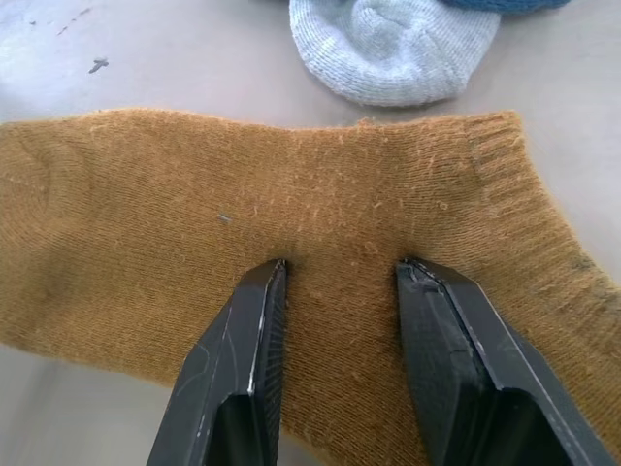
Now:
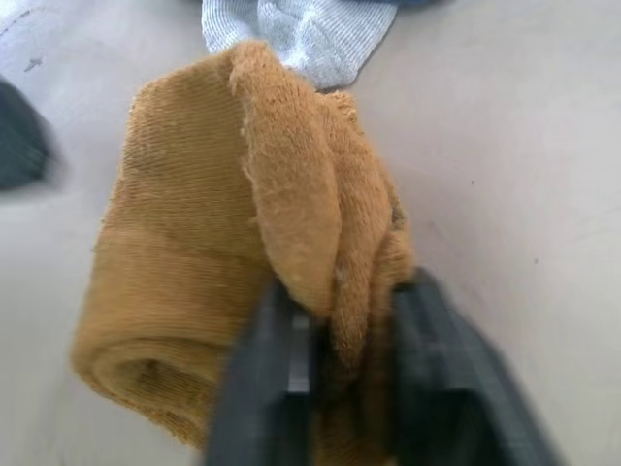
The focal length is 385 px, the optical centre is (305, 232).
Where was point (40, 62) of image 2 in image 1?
[105, 63]
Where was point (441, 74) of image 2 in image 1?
[557, 89]
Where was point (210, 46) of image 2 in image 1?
[303, 52]
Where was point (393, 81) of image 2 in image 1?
[504, 95]
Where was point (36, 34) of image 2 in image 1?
[99, 33]
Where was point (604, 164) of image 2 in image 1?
out of view
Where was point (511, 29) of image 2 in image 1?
out of view
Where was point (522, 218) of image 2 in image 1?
out of view
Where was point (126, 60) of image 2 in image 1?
[203, 63]
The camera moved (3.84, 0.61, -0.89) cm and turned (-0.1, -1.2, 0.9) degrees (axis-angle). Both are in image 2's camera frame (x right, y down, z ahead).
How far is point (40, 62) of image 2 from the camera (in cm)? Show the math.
In image 1: (105, 63)
Lens distortion: small
With the camera's turn undone = (105, 63) rotated by (0.1, 1.2, -0.9) degrees = (112, 67)
Parallax in x = 112 - 40 = 72 px
Pixels from centre = 112 - 305 = -193 px
Depth = (focal length * move right - pixels from centre * move ahead) / parallax = (385 * 3.84 - (-193) * (-0.89)) / 72 = (1478.4 - 171.77) / 72 = 1306.63 / 72 = 18.1 cm
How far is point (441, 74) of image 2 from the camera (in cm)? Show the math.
In image 1: (557, 89)
Lens distortion: small
With the camera's turn undone = (557, 89) rotated by (0.1, 1.2, -0.9) degrees = (567, 82)
Parallax in x = 567 - 441 = 126 px
Pixels from centre = 567 - 305 = 262 px
Depth = (focal length * move right - pixels from centre * move ahead) / parallax = (385 * 3.84 - 262 * (-0.89)) / 126 = (1478.4 - (-233.18)) / 126 = 1711.58 / 126 = 13.6 cm
